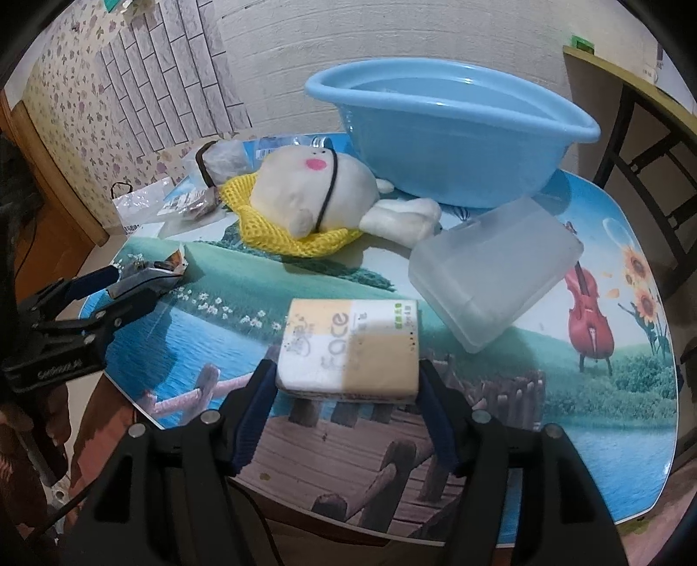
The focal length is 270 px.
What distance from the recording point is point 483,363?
122 millimetres

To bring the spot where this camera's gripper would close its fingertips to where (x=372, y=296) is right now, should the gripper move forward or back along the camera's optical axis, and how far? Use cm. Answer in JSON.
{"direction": "forward", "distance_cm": 2.4}

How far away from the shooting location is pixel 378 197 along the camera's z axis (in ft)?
0.532

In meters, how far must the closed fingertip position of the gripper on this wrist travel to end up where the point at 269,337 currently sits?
0.049

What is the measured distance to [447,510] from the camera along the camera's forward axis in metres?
0.084

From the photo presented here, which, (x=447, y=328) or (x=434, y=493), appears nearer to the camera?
(x=434, y=493)

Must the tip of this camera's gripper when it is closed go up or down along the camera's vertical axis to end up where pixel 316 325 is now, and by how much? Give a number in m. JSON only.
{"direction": "up", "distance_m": 0.022}

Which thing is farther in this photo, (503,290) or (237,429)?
(503,290)

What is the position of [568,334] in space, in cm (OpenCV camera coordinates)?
(13.6, 2.5, 12.0)

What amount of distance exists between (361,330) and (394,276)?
0.055 meters

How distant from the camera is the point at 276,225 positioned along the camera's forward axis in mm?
133

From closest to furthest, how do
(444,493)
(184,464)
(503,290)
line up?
(184,464) → (444,493) → (503,290)

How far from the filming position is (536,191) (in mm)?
164

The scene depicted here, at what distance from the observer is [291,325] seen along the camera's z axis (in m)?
0.123

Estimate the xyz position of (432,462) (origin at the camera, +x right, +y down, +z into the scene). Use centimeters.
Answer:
(3.9, 7.6, 9.9)

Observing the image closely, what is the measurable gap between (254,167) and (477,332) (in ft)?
0.825

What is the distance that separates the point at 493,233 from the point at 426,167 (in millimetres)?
61

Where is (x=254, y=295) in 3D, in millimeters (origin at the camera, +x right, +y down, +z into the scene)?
(-59, 1, 165)

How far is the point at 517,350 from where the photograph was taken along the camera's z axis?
122 mm

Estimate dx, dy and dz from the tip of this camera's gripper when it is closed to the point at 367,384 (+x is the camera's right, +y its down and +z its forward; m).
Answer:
(0.008, 0.000, -0.026)

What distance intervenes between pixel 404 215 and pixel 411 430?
4.35 inches

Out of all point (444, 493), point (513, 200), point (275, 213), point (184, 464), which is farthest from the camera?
point (513, 200)

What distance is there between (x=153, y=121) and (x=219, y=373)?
1.080m

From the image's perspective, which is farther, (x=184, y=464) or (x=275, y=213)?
(x=275, y=213)

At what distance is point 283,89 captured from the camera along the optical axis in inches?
22.20

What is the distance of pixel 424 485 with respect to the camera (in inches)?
3.65

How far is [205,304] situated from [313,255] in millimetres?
90
